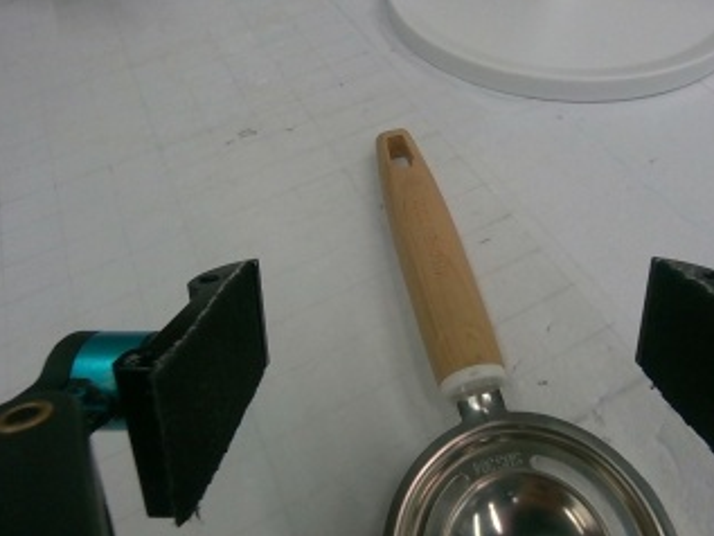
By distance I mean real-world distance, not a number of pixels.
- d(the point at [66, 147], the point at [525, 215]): 8.7 in
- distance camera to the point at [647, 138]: 8.2 in
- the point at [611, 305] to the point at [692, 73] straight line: 5.6 in
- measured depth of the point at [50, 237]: 8.5 in
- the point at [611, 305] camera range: 6.4 in
